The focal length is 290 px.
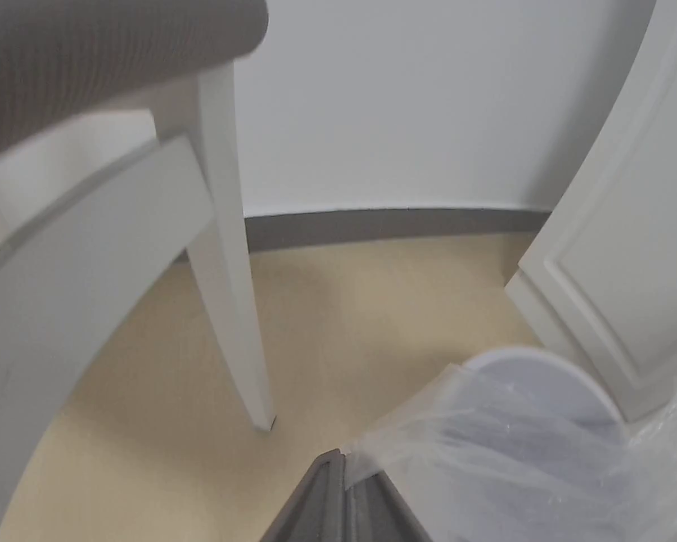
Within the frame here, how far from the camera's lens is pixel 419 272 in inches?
25.20

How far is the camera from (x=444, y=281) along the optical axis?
0.632 meters

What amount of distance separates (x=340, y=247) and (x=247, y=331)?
479mm

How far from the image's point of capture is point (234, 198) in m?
0.137

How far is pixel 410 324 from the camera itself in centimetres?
53.4

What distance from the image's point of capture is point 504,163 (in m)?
0.637

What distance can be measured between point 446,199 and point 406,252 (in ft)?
0.546

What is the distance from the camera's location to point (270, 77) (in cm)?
39.7

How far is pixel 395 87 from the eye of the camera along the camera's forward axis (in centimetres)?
45.9

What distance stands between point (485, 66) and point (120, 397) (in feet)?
2.789

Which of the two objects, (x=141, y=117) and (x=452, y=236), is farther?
(x=452, y=236)

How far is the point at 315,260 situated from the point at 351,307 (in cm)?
14.3

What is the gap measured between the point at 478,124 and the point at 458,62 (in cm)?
14.6

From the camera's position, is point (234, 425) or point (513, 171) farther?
point (513, 171)

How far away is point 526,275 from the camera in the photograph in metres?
0.572

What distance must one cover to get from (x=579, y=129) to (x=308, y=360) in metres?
0.886

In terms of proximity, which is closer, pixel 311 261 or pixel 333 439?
pixel 333 439

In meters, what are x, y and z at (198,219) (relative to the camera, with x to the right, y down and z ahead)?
(-0.059, -0.023, 0.116)

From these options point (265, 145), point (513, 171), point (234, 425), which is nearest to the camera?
point (234, 425)

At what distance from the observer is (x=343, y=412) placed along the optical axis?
0.396m

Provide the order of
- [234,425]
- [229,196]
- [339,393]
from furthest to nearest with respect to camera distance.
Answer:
[339,393] > [234,425] > [229,196]

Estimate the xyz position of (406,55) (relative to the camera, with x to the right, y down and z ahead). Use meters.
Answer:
(0.109, -0.362, 0.421)

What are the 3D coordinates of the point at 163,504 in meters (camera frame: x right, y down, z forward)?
(-0.230, 0.293, 0.264)
